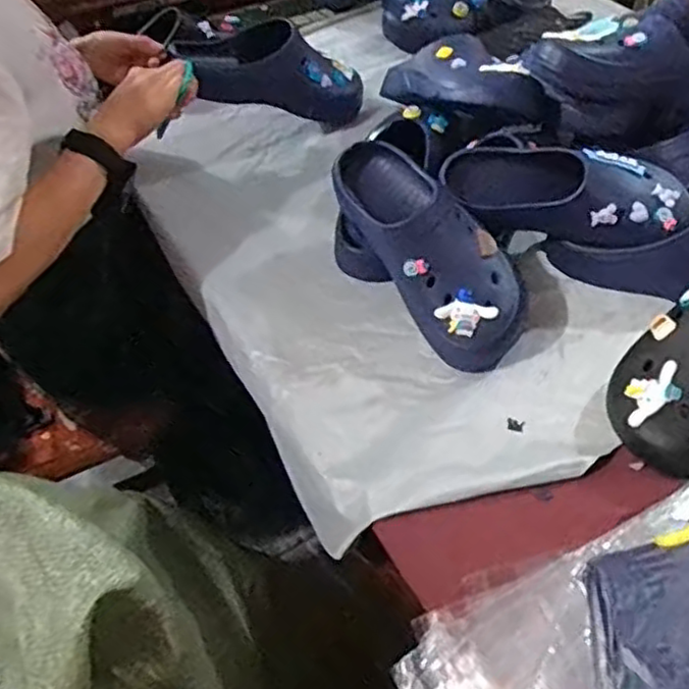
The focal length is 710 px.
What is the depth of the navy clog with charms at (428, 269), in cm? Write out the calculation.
Opposite edges: (344, 151), (510, 350)
Real size ≈ 26.3 cm
Size in pixels = sqrt((510 - 344)^2 + (350 - 151)^2) = 259 px
Depth = focal length * real size / size in pixels = 710 * 26.3 / 259 = 72.1 cm
